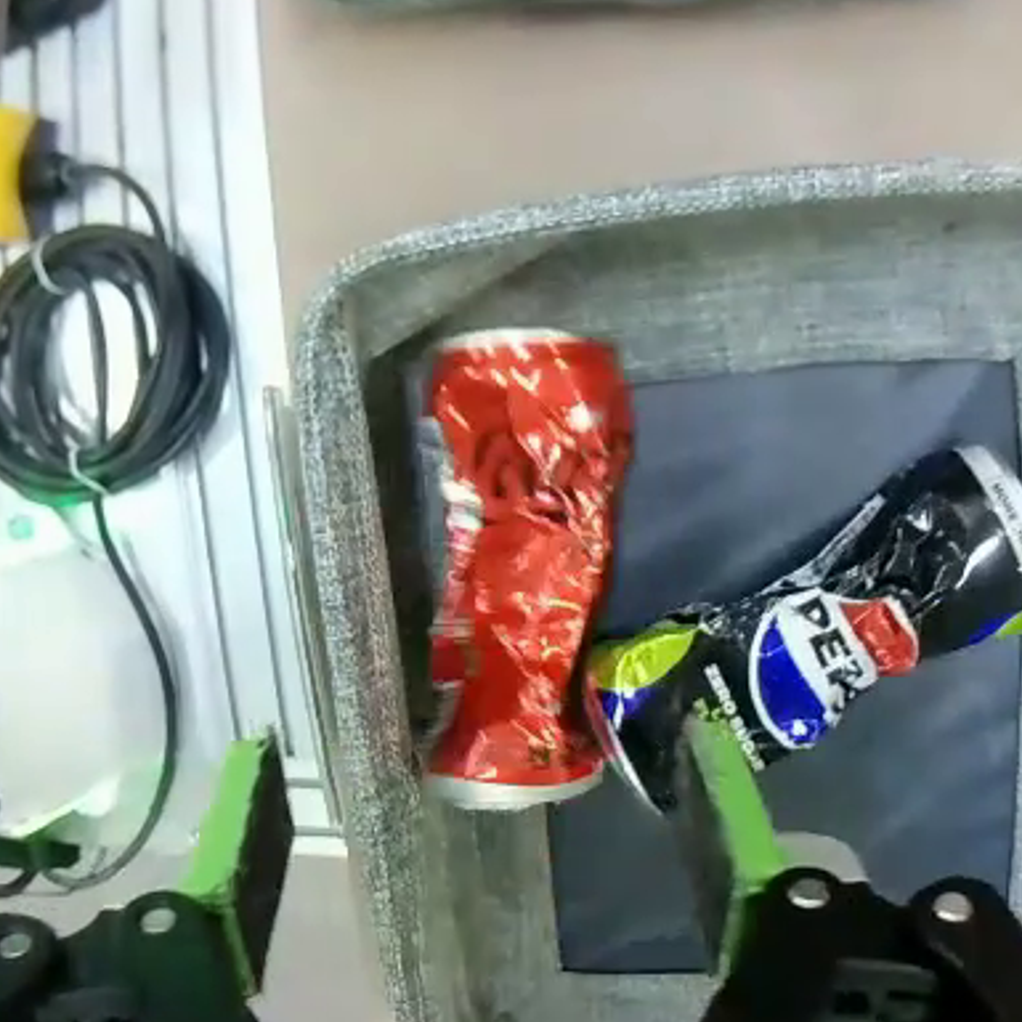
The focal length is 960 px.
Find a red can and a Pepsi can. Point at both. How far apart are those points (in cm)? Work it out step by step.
Red can: pixel (513, 566), depth ≈ 24.3 cm
Pepsi can: pixel (840, 635), depth ≈ 23.8 cm
Offset in the image plane ≈ 8.8 cm
Depth offset = 24.3 - 23.8 = 0.5 cm
Total distance = √(offset in the image plane² + depth offset²) = √(8.8² + 0.5²) = 8.8 cm
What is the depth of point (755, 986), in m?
0.087
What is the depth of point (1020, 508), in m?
0.220
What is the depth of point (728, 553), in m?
0.286
